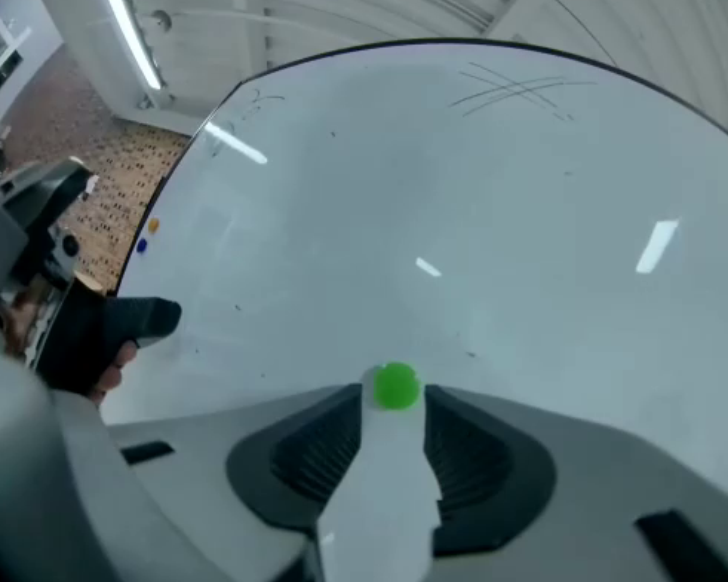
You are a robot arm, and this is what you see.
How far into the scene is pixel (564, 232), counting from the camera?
Approximately 126 mm.

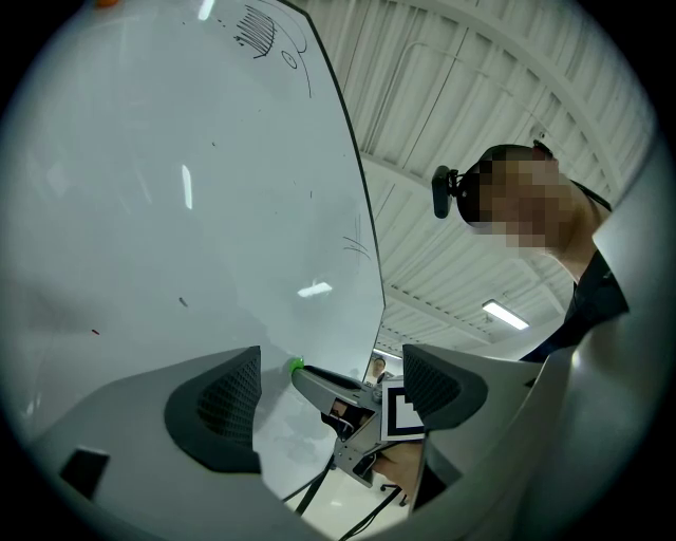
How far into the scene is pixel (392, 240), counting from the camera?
Approximately 2050 mm.

